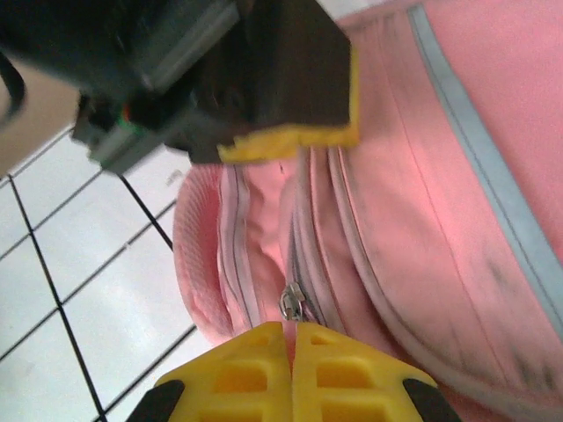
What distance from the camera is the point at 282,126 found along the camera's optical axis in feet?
0.33

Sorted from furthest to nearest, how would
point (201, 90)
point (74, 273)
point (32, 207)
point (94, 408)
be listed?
point (32, 207) → point (74, 273) → point (94, 408) → point (201, 90)

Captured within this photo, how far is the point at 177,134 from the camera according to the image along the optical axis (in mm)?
102

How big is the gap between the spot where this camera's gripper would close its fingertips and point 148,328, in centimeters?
18.3

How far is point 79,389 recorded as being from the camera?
0.24 m

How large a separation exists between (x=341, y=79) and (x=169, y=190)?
0.22m

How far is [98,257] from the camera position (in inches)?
11.35

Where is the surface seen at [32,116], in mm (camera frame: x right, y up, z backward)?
(-312, 124, -432)

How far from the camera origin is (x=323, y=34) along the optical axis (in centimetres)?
11.5

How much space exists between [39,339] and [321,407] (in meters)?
0.30

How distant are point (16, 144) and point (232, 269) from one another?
40.3cm

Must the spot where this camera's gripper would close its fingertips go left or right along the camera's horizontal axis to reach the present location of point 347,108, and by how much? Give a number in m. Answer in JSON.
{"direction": "right", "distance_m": 0.021}

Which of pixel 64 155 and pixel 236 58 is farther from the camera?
pixel 64 155

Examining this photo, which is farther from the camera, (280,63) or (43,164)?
(43,164)

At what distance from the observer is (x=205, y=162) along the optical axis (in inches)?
5.23

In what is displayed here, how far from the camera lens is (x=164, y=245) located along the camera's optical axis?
0.27 metres

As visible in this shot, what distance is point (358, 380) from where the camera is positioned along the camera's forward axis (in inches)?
2.82

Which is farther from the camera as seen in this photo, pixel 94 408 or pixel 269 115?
pixel 94 408

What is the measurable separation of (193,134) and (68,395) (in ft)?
0.77

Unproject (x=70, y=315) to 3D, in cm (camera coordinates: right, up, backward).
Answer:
(-16.5, -7.9, -27.0)

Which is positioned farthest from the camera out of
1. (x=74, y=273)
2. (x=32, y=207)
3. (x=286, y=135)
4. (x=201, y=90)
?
(x=32, y=207)

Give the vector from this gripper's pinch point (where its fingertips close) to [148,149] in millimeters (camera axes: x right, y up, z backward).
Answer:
(-45, 56, -19)

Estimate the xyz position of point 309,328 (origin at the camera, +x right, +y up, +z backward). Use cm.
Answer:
(0.7, -2.8, -8.5)

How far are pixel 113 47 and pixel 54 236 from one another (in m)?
0.30

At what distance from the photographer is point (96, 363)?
24.2cm

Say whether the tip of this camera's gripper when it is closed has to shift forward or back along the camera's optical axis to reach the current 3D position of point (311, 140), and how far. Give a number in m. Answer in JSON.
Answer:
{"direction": "forward", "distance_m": 0.039}

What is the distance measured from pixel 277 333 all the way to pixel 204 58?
71 millimetres
